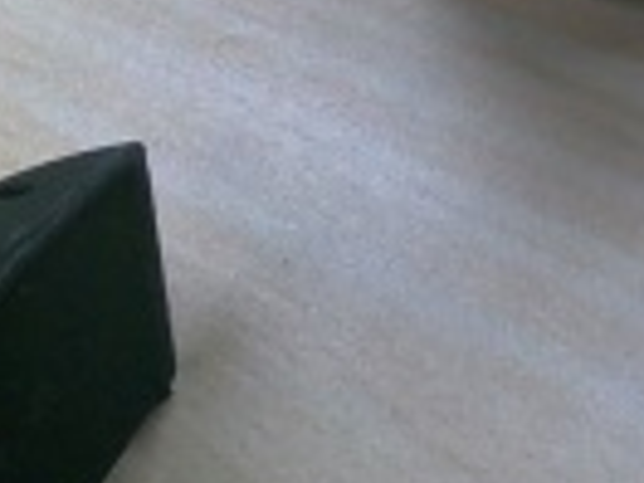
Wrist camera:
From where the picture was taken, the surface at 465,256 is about 13.5 cm away.
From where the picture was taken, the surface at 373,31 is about 15.0 cm away.
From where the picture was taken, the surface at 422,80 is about 14.6 cm away.
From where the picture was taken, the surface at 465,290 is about 13.3 cm away.
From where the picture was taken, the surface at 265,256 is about 14.0 cm away.
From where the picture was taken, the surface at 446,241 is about 13.6 cm away.
